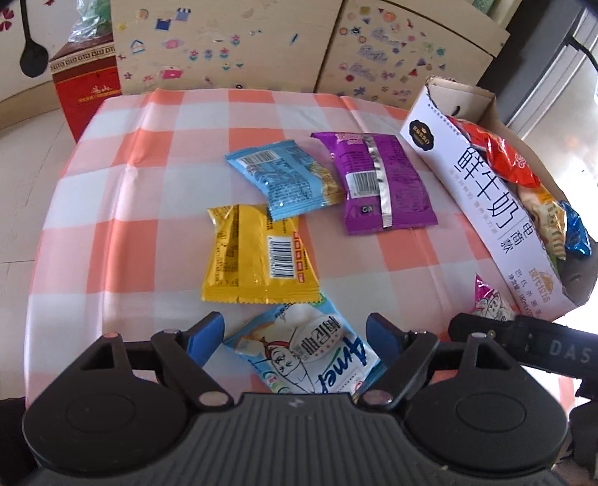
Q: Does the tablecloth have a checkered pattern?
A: Yes, it does.
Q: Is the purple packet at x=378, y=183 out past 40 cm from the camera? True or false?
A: false
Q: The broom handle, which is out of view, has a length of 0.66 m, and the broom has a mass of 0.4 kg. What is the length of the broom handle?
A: The length of the broom handle is 0.66 m.
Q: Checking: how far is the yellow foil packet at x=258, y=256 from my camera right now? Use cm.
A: 16.5 cm
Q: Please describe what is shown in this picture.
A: A black gripper with blue-tipped fingers is positioned over a table with a checkered cloth, on which several colourful snack packets lie beside an open cardboard box holding more packets.
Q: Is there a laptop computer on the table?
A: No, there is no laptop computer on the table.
